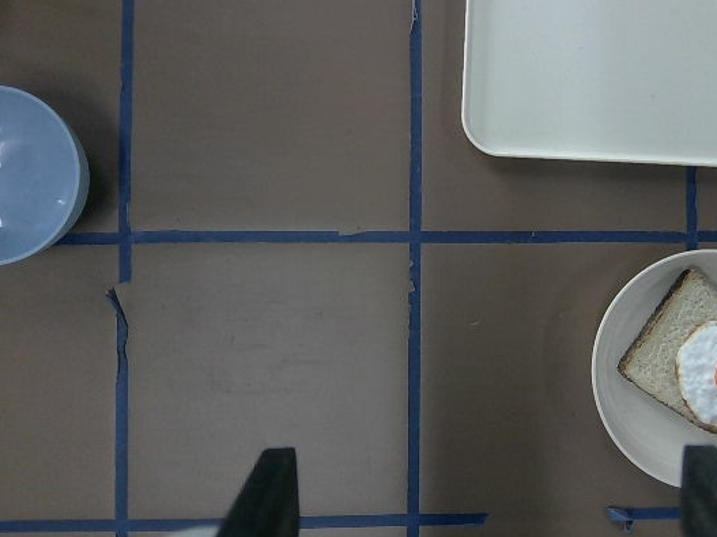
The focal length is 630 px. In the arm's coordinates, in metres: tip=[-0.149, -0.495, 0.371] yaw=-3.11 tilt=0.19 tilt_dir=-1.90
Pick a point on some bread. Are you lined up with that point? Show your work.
Bread: pixel (693, 302)
Going straight down, the gripper lands at: (425, 335)
Error right in the image ~ 0.222 m
Error up in the image ~ 0.022 m
Image right, in the arm's axes = (cos(yaw), sin(yaw)) = (cos(-3.11), sin(-3.11)) = (-1.000, -0.032)
Image up, in the arm's axes = (-sin(yaw), cos(yaw)) = (0.032, -1.000)
Move = error right * image right + error up * image up = 0.222 * (-1.000, -0.032) + 0.022 * (0.032, -1.000) = (-0.221, -0.029) m
Goal = tip + move = (-0.149, -0.495) + (-0.221, -0.029) = (-0.370, -0.524) m
Distance to move = sqrt((-0.221)**2 + (-0.029)**2) = 0.223 m
Lined up (within 0.02 m)? 0.223 >= 0.02, so no
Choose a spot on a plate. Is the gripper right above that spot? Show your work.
Plate: pixel (646, 431)
Going straight down, the gripper lands at: (425, 335)
Error right in the image ~ 0.183 m
Error up in the image ~ -0.086 m
Image right, in the arm's axes = (cos(yaw), sin(yaw)) = (cos(-3.11), sin(-3.11)) = (-1.000, -0.032)
Image up, in the arm's axes = (-sin(yaw), cos(yaw)) = (0.032, -1.000)
Move = error right * image right + error up * image up = 0.183 * (-1.000, -0.032) + (-0.086) * (0.032, -1.000) = (-0.186, 0.080) m
Goal = tip + move = (-0.149, -0.495) + (-0.186, 0.080) = (-0.335, -0.415) m
Distance to move = sqrt((-0.186)**2 + 0.080**2) = 0.202 m
Lined up (within 0.02 m)? 0.202 >= 0.02, so no
